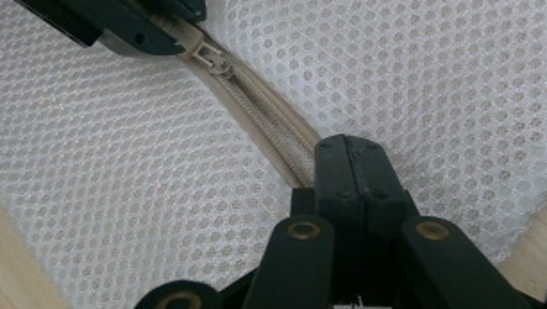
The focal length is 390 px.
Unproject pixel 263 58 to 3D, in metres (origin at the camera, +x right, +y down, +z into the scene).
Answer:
(-0.003, -0.031, 0.123)

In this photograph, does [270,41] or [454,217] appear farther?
[270,41]

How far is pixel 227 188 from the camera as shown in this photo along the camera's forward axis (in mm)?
121

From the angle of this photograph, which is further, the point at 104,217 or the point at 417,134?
the point at 104,217

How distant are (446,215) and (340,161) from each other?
4.1cm

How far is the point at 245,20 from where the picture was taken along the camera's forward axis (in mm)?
127

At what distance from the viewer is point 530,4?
104 mm

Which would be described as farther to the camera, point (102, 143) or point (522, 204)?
point (102, 143)

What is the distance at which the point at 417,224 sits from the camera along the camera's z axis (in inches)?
2.54

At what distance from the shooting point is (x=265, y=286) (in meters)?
0.053

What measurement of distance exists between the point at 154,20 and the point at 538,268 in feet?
0.417

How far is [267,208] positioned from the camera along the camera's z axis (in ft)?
0.348

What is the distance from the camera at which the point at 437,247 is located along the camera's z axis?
5.9cm

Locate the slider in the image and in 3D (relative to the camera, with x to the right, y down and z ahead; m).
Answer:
[215,65], at (-0.018, -0.029, 0.126)

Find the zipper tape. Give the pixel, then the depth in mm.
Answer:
[265, 115], 122 mm

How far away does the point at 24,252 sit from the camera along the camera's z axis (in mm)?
139

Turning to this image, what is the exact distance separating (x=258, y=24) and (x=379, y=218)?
0.267 ft

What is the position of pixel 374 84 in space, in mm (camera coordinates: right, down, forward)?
(30, -21, 113)

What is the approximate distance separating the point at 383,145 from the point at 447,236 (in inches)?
2.04
